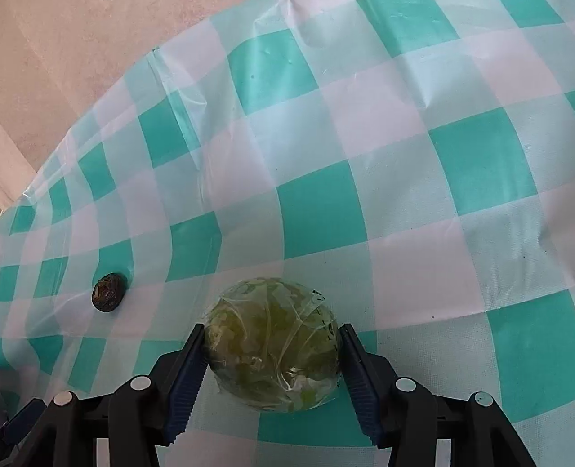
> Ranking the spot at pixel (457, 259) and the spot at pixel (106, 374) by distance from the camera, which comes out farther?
spot at pixel (106, 374)
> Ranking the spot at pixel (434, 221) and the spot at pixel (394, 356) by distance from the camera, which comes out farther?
spot at pixel (434, 221)
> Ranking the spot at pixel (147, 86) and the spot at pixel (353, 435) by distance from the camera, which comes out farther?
spot at pixel (147, 86)
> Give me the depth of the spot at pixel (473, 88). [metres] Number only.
0.129
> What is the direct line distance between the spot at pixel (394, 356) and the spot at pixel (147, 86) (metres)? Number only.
0.277
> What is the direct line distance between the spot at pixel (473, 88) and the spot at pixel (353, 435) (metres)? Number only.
0.204
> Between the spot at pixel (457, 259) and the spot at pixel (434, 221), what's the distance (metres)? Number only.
0.026
